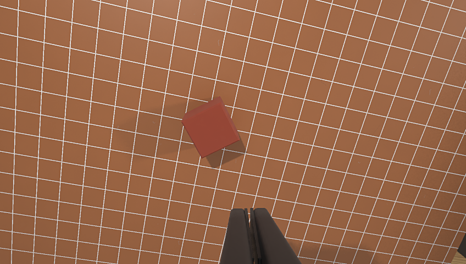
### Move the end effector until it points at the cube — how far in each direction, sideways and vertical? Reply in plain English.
Translate 1.9 centimetres to the left and 0.5 centimetres up.

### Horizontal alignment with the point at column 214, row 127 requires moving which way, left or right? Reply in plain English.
It's left for the point at column 214, row 127.

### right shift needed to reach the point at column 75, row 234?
no

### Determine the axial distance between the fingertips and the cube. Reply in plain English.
About 11.0 centimetres.

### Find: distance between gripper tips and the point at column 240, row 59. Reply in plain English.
My estimate: 15.2 centimetres.

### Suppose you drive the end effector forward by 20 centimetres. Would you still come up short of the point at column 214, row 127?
no

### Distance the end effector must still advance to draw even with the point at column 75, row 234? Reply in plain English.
13.8 centimetres more.

